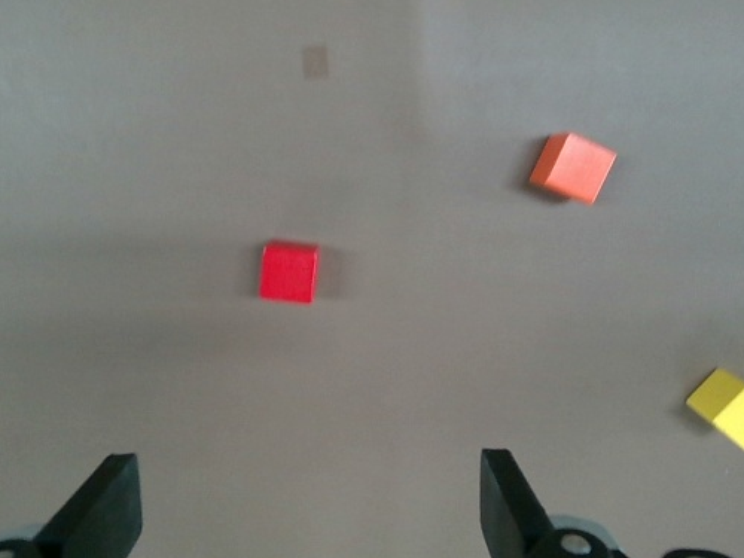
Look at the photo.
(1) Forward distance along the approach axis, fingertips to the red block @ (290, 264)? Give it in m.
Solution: 0.36 meters more.
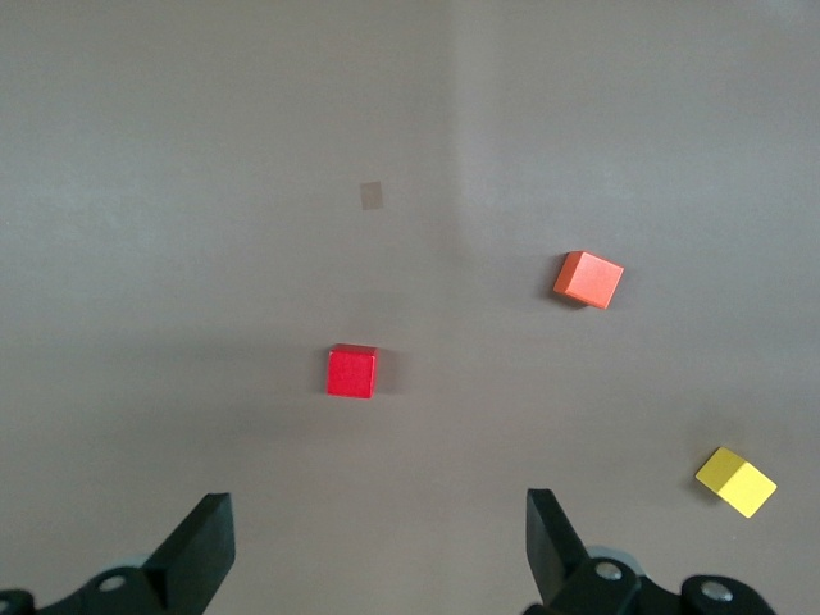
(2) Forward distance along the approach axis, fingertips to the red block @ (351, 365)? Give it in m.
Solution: 0.37 meters more.
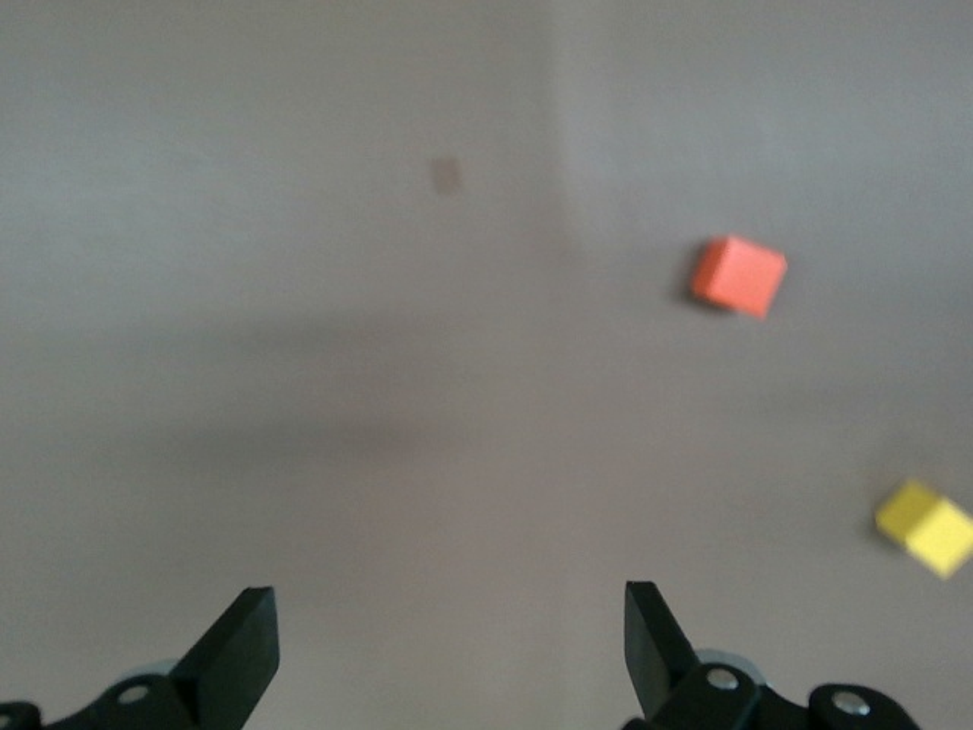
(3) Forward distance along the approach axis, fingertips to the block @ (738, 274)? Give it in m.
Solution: 0.31 meters more.
